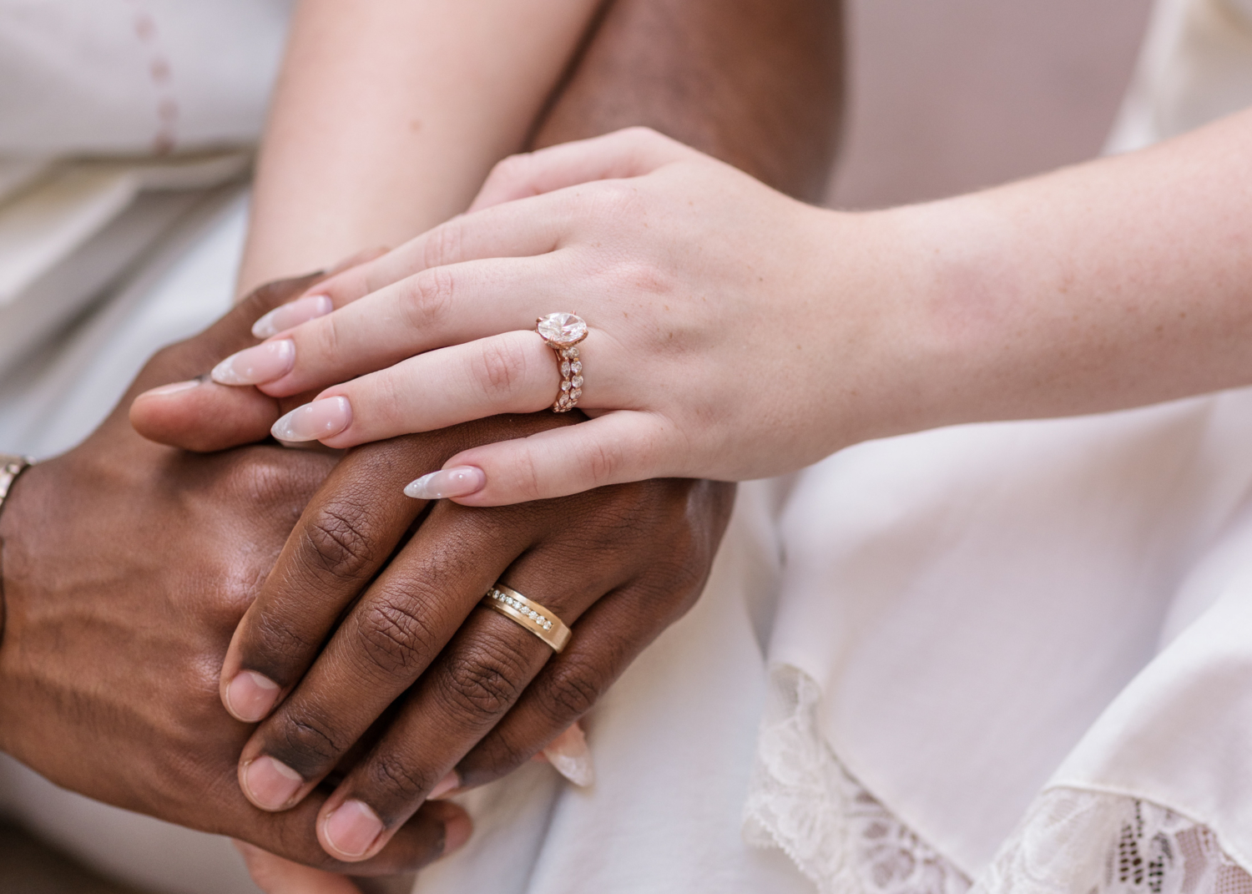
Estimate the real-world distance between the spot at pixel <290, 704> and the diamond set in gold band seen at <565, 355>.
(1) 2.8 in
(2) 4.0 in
2
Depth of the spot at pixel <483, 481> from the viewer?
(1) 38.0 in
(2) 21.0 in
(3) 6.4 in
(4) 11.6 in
4
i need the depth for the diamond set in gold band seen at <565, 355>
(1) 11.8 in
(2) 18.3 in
1
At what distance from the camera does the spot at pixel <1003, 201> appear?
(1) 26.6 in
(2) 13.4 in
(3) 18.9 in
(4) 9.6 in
2
